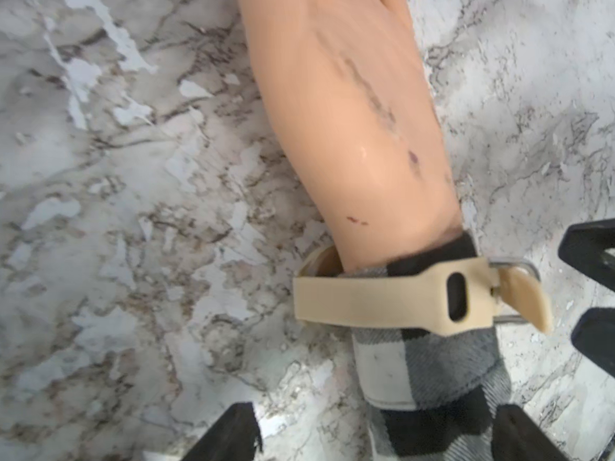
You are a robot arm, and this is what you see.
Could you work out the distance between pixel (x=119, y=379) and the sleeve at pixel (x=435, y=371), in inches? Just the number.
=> 3.8
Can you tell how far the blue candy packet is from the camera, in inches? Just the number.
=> not in view
